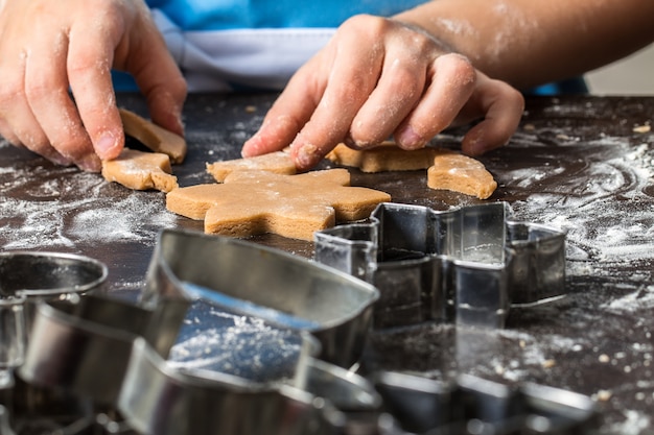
Measure the metal cookie cutter at (448, 263) for me, longest side.
a) 4.0 cm
b) 2.2 cm
c) 7.5 cm
Answer: c
For this image, determine the depth of the metal cookie cutter at (448, 263).
a) 40.1 cm
b) 19.8 cm
Answer: a
